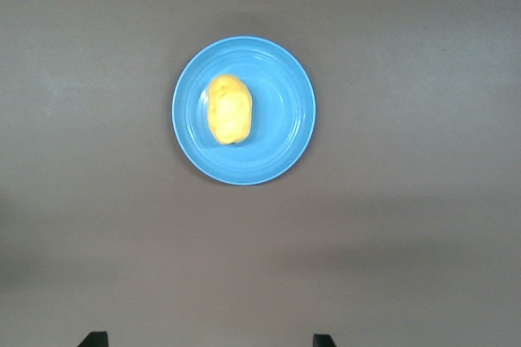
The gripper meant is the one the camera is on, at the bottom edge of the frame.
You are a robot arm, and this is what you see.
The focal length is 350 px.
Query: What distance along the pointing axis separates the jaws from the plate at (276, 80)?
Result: About 0.35 m
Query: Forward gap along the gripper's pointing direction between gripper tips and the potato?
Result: About 0.31 m
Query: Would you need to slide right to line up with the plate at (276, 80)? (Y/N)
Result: Y
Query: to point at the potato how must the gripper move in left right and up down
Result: Right by 0.00 m, then up by 0.18 m
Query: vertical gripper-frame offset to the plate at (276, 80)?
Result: Up by 0.21 m
